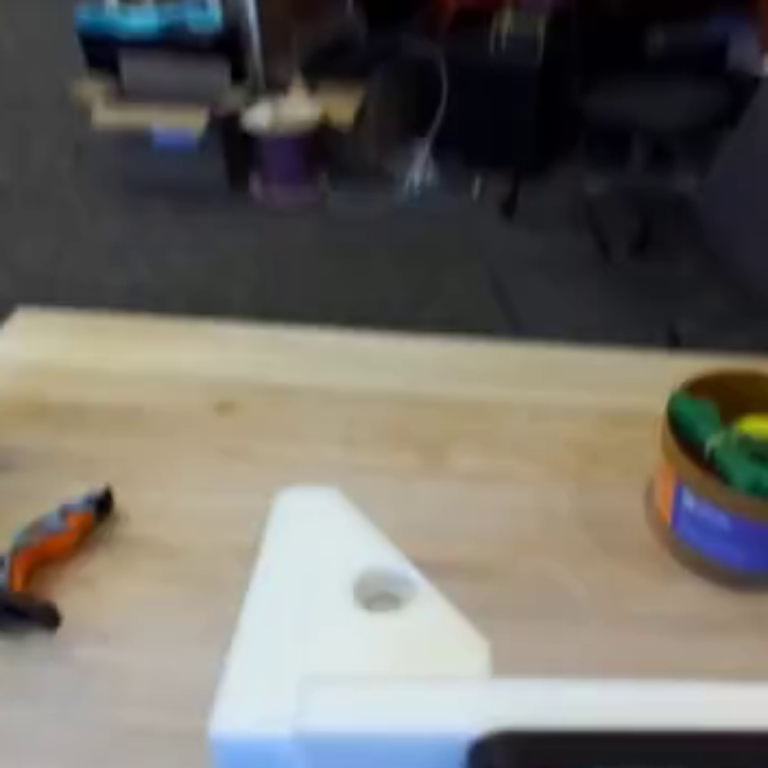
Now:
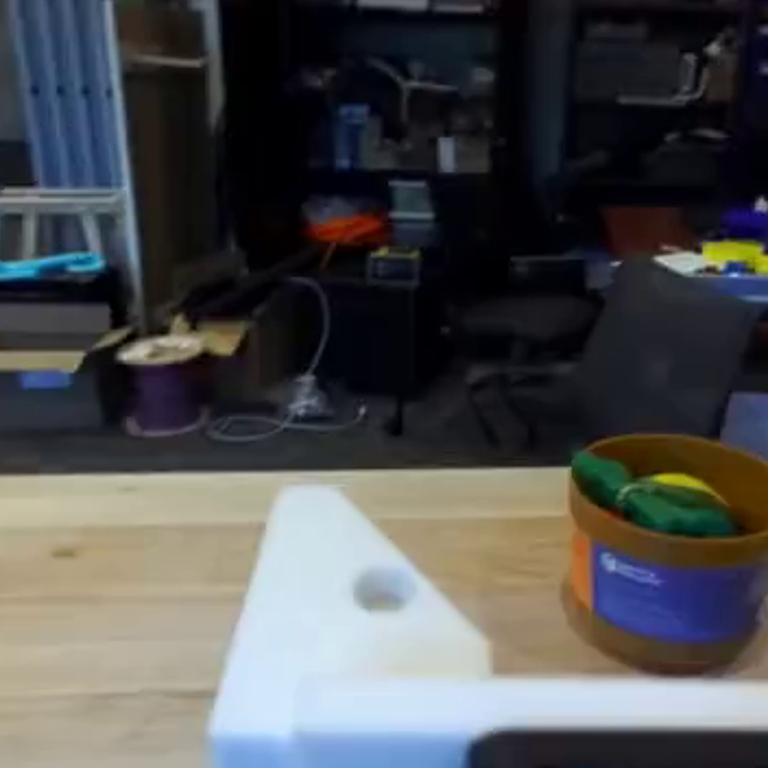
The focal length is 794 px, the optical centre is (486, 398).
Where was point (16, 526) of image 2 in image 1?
[184, 375]
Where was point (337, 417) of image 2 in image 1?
[452, 190]
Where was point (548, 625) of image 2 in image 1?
[629, 525]
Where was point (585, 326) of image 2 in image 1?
[718, 121]
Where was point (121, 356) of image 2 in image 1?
[244, 125]
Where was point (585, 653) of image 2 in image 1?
[659, 556]
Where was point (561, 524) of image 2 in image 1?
[654, 420]
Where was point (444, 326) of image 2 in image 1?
[566, 102]
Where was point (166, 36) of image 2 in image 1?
out of view
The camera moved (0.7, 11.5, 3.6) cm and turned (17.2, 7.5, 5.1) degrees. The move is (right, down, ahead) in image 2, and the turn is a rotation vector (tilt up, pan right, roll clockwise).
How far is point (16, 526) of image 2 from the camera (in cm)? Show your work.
In image 1: (184, 375)
Lens distortion: small
Corrected for the turn = (184, 375) rotated by (-17.2, -7.5, -5.1) degrees = (51, 661)
Shift in y = 661 - 526 = 135 px
Pixels from centre = 661 - 398 = 263 px
Depth = (focal length * move down - pixels from centre * move ahead) / shift = (794 * 11.5 - 263 * 3.6) / 135 = (9131 - 946.8) / 135 = 8184.2 / 135 = 60.6 cm
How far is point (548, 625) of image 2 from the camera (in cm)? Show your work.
In image 1: (629, 525)
Lens distortion: small
Corrected for the turn = (629, 525) rotated by (-17.2, -7.5, -5.1) degrees = (554, 775)
Shift in y = 775 - 625 = 150 px
Pixels from centre = 775 - 398 = 377 px
Depth = (focal length * move down - pixels from centre * move ahead) / shift = (794 * 11.5 - 377 * 3.6) / 150 = (9131 - 1357.2) / 150 = 7773.8 / 150 = 51.8 cm
